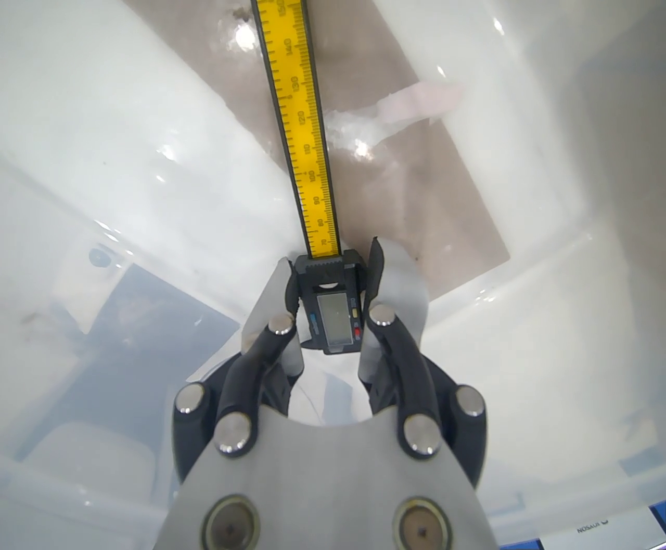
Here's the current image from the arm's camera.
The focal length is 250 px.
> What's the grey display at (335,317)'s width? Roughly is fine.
14 mm.
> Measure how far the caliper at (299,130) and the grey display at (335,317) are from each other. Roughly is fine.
85 mm.
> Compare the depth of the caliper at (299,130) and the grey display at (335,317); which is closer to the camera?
The caliper.
